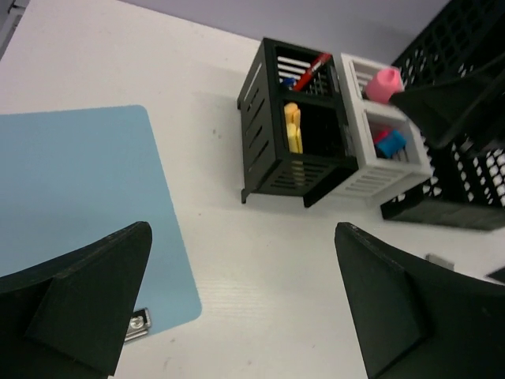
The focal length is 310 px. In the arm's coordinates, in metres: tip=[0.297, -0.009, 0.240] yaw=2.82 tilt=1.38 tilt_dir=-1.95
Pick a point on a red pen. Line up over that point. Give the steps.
Red pen: at (325, 57)
Spot straight below the gripper: (184, 301)
Error right in the image ≈ 0.140 m
Error up in the image ≈ 0.303 m
Image right, in the arm's axes = (cos(yaw), sin(yaw)) = (cos(2.82), sin(2.82)) = (-0.949, 0.316)
Image up, in the arm's axes = (-sin(yaw), cos(yaw)) = (-0.316, -0.949)
Move = error right * image right + error up * image up = 0.140 * (-0.949, 0.316) + 0.303 * (-0.316, -0.949) = (-0.229, -0.243) m
Target = tip + move = (0.297, -0.009) + (-0.229, -0.243) = (0.068, -0.252) m
Distance to move = sqrt((-0.229)^2 + (-0.243)^2) = 0.334 m
Lined up before moving (within 0.02 m)? 0.334 >= 0.02, so no
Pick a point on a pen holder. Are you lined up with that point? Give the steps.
Pen holder: at (309, 174)
Spot straight below the gripper: (184, 301)
Error right in the image ≈ 0.129 m
Error up in the image ≈ 0.145 m
Image right, in the arm's axes = (cos(yaw), sin(yaw)) = (cos(2.82), sin(2.82)) = (-0.949, 0.316)
Image up, in the arm's axes = (-sin(yaw), cos(yaw)) = (-0.316, -0.949)
Move = error right * image right + error up * image up = 0.129 * (-0.949, 0.316) + 0.145 * (-0.316, -0.949) = (-0.168, -0.097) m
Target = tip + move = (0.297, -0.009) + (-0.168, -0.097) = (0.129, -0.106) m
Distance to move = sqrt((-0.168)^2 + (-0.097)^2) = 0.194 m
Lined up (within 0.02 m)? 0.194 >= 0.02, so no
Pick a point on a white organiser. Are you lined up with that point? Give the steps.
White organiser: at (381, 179)
Spot straight below the gripper: (184, 301)
Error right in the image ≈ 0.243 m
Error up in the image ≈ 0.160 m
Image right, in the arm's axes = (cos(yaw), sin(yaw)) = (cos(2.82), sin(2.82)) = (-0.949, 0.316)
Image up, in the arm's axes = (-sin(yaw), cos(yaw)) = (-0.316, -0.949)
Move = error right * image right + error up * image up = 0.243 * (-0.949, 0.316) + 0.160 * (-0.316, -0.949) = (-0.281, -0.075) m
Target = tip + move = (0.297, -0.009) + (-0.281, -0.075) = (0.016, -0.084) m
Distance to move = sqrt((-0.281)^2 + (-0.075)^2) = 0.291 m
Lined up (within 0.02 m)? 0.291 >= 0.02, so no
